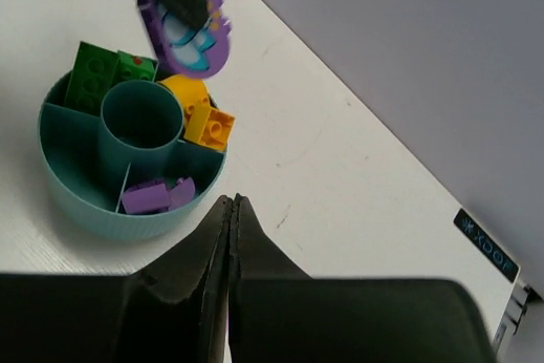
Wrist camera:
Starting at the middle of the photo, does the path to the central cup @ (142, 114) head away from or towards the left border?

towards

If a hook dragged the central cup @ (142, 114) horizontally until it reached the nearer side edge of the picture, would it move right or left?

left

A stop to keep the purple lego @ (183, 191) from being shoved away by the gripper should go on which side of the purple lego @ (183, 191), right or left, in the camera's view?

left

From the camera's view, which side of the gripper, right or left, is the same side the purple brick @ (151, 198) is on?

left

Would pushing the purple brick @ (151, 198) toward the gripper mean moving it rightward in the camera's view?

yes

